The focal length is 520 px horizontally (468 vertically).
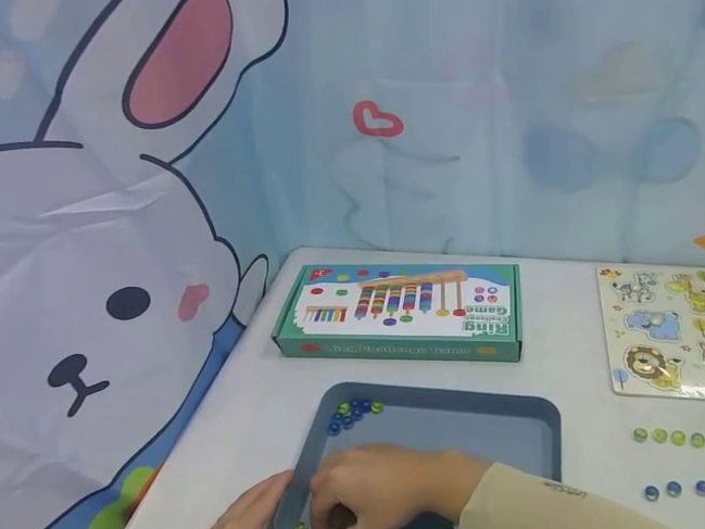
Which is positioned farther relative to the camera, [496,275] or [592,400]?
[496,275]

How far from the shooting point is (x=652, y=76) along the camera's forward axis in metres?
0.506

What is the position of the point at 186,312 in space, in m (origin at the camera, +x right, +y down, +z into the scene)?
(-0.184, 0.059, 0.637)

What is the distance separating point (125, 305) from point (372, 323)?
27.6cm

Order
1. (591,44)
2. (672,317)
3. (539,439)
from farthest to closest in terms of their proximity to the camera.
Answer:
(672,317), (539,439), (591,44)

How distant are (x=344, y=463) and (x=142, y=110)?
412 mm

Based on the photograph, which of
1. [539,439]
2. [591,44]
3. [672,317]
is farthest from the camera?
[672,317]

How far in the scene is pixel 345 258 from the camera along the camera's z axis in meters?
0.884

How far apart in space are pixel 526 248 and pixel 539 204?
96 mm

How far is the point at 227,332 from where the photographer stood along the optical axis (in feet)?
2.416

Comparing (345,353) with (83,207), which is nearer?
(83,207)

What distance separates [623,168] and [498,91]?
0.628ft

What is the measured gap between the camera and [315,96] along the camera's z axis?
65.8 centimetres

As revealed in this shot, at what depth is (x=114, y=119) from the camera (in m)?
0.503

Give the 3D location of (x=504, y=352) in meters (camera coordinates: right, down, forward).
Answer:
(0.187, 0.121, 0.629)

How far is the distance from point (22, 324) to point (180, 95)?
0.885 ft

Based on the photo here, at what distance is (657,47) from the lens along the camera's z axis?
0.484m

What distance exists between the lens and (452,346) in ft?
2.117

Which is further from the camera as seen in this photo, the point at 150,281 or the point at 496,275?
the point at 496,275

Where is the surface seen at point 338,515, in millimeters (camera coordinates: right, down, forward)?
(-11, 274, 542)

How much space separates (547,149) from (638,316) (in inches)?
10.72

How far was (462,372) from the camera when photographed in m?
0.636

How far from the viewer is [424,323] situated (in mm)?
662
